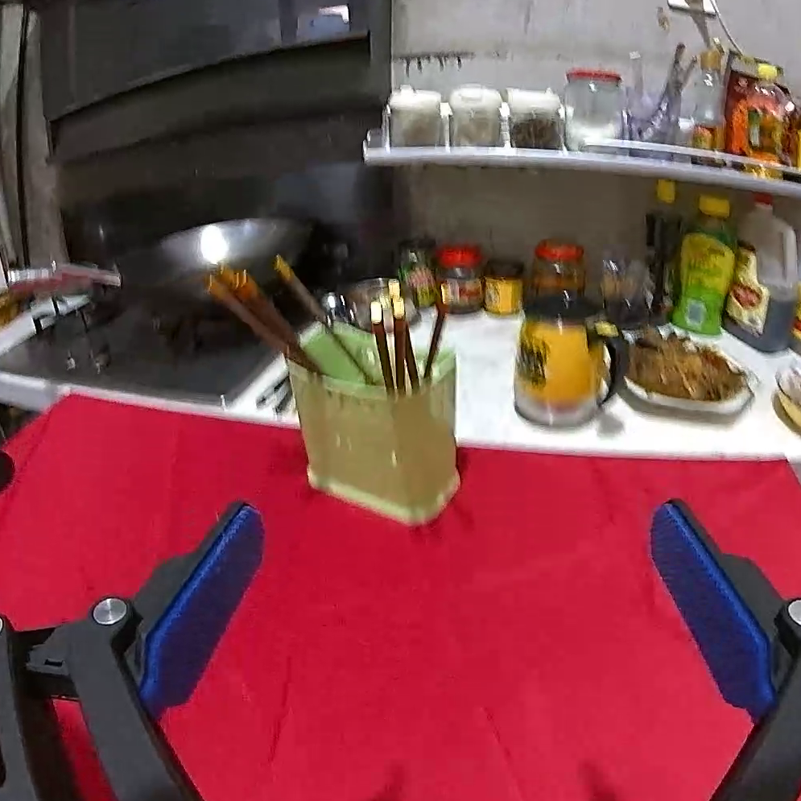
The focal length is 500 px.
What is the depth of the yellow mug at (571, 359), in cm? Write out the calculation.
True size ≈ 14.5 cm
Edge pixels: (563, 426), (579, 296)
Size in pixels = √((579 - 563)² + (426 - 296)²) = 131 px
Distance from the camera = focal length × true size / size in pixels = 500 × 14.5 / 131 = 55.3 cm
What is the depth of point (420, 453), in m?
0.400
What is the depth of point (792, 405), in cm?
52.0
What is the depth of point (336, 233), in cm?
89.4
